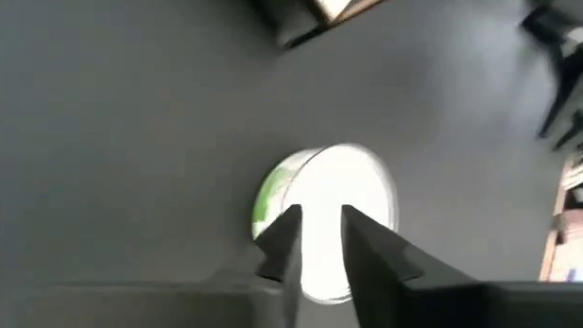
distance from camera to the point at (x=170, y=228)? [inches] Answer: 5.8
How far back from the lens is the point at (x=80, y=133)? [inches] Answer: 5.0
If you stretched a string from the point at (x=449, y=103) straight to the point at (x=285, y=115), how long would it be? [inches] Answer: 7.8
Compute the depth of the point at (x=362, y=321) in camera coordinates. [inches] Answer: 3.2
Please compute the straight-line distance between the point at (x=362, y=321) and the point at (x=548, y=64). [inches] Answer: 23.2
